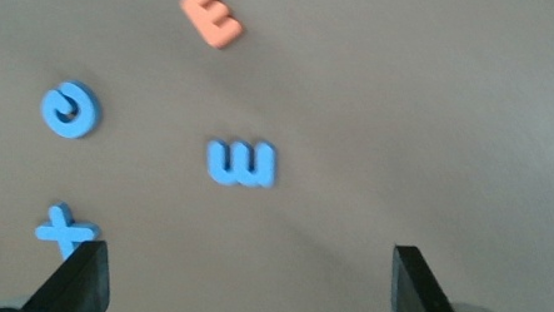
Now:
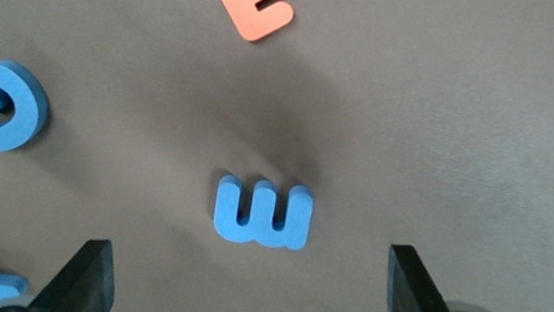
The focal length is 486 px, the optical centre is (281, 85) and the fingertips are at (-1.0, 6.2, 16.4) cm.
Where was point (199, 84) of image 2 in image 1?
[189, 80]
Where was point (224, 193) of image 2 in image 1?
[213, 151]
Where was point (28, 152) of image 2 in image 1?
[90, 137]
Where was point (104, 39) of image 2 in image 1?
[129, 59]
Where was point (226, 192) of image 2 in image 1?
[215, 150]
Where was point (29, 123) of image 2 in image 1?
[89, 118]
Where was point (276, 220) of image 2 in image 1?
[251, 167]
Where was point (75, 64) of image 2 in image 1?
[113, 78]
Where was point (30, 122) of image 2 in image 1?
[90, 118]
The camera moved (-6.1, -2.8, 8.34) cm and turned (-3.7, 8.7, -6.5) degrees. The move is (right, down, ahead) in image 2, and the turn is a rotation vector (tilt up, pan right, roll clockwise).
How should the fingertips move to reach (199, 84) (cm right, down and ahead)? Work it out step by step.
In image 1: (189, 80)
Lens distortion: small
Corrected for the turn = (189, 80) rotated by (3.7, -8.7, 6.5) degrees = (112, 32)
Parallax in x = 112 - 199 = -87 px
Pixels from centre = 112 - 281 = -169 px
Depth = (focal length · move right - pixels from centre · move ahead) / parallax = (486 · (-6.1) - (-169) · 8.34) / (-87) = (-2964.6 - (-1409.46)) / (-87) = -1555.14 / (-87) = 17.9 cm
Right of the camera = (x - centre x) · depth / focal length = (199 - 281) · 17.9 / 486 = -3.0 cm
Down from the camera = (y - centre y) · depth / focal length = (84 - 85) · 17.9 / 486 = 0.0 cm
From the fingertips = (right, down, depth) - fingertips = (-3.0, 0.0, 17.9) - (-1.0, 6.2, 16.4) = (-2.0, -6.2, 1.5) cm
Would the fingertips close on that exact spot? no
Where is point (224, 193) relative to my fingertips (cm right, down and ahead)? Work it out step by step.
In image 1: (213, 151)
Lens distortion: small
Corrected for the turn = (213, 151) rotated by (3.7, -8.7, 6.5) degrees = (131, 108)
Parallax in x = 131 - 224 = -93 px
Pixels from centre = 131 - 281 = -150 px
Depth = (focal length · move right - pixels from centre · move ahead) / parallax = (486 · (-6.1) - (-150) · 8.34) / (-93) = (-2964.6 - (-1251)) / (-93) = -1713.6 / (-93) = 18.4 cm
Right of the camera = (x - centre x) · depth / focal length = (224 - 281) · 18.4 / 486 = -2.2 cm
Down from the camera = (y - centre y) · depth / focal length = (193 - 85) · 18.4 / 486 = 4.1 cm
From the fingertips = (right, down, depth) - fingertips = (-2.2, 4.1, 18.4) - (-1.0, 6.2, 16.4) = (-1.2, -2.1, 2.0) cm
Would the fingertips close on that exact spot? no
